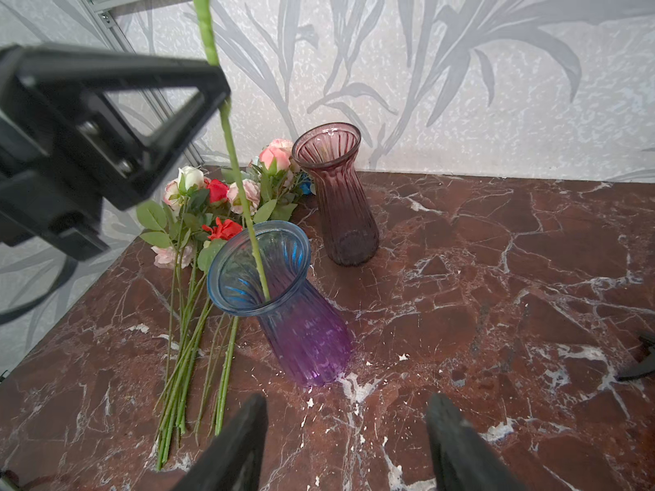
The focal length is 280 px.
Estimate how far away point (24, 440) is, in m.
0.437
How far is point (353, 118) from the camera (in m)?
0.632
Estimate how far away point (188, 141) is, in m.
0.160
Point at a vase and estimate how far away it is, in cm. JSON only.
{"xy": [325, 149], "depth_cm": 41.5}
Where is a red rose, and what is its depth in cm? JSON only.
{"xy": [216, 234], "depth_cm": 55.1}
